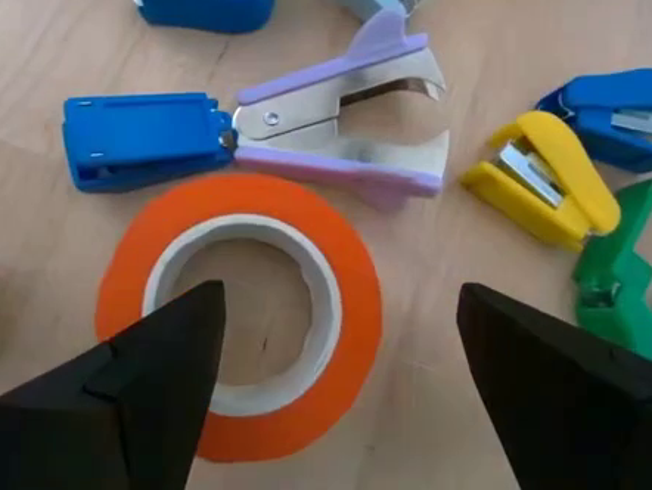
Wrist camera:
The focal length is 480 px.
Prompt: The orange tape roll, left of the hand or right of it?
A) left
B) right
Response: A)

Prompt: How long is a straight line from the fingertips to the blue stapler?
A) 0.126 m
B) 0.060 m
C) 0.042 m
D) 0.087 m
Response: B)

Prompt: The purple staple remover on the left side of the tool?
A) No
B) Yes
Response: B)

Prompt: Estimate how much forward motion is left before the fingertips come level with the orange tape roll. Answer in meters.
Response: 0.015 m

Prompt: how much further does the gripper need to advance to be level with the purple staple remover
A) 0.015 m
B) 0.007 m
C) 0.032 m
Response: C)

